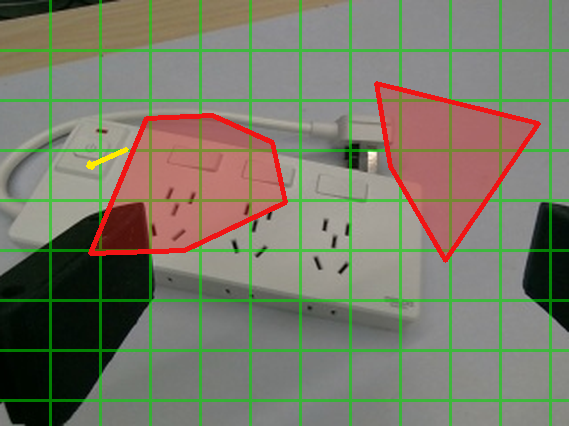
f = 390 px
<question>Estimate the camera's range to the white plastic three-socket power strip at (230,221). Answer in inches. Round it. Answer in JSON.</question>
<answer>{"answer_in": 8}</answer>
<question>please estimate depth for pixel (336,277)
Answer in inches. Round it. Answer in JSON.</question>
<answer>{"answer_in": 8}</answer>
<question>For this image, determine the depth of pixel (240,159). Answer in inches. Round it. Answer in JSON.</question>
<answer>{"answer_in": 9}</answer>
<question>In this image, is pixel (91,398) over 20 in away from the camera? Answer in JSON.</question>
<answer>{"answer": false}</answer>
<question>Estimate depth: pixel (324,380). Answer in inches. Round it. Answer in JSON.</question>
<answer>{"answer_in": 8}</answer>
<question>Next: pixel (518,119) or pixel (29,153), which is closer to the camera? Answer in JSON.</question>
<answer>{"answer": "pixel (29,153)"}</answer>
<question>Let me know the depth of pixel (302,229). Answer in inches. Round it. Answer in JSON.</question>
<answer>{"answer_in": 8}</answer>
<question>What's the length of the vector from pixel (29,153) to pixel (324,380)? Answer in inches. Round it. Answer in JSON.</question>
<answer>{"answer_in": 9}</answer>
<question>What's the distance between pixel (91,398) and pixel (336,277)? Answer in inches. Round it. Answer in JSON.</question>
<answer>{"answer_in": 5}</answer>
